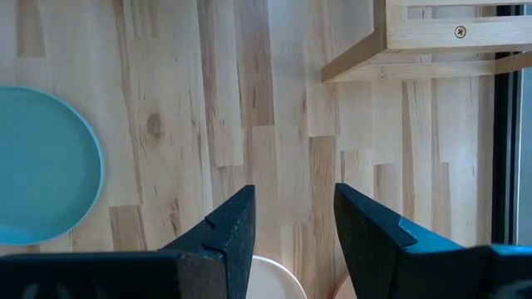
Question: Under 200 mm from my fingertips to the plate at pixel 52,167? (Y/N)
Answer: N

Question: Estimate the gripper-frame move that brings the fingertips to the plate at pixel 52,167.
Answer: left: 282 mm, then down: 81 mm, then forward: 205 mm

